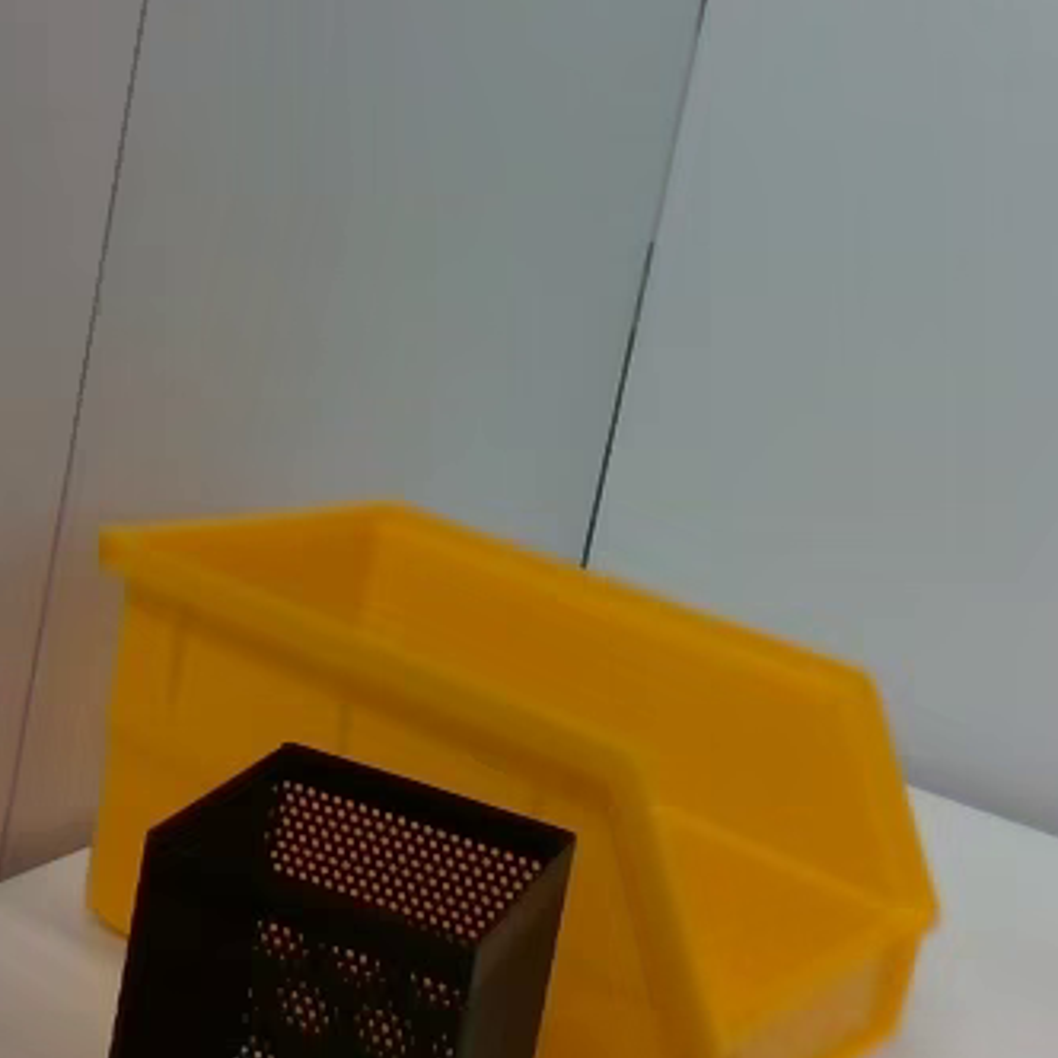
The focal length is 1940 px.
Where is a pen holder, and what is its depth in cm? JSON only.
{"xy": [326, 954], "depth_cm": 36.8}
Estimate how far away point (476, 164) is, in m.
0.777
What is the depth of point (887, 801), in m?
0.559
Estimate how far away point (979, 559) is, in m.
0.879
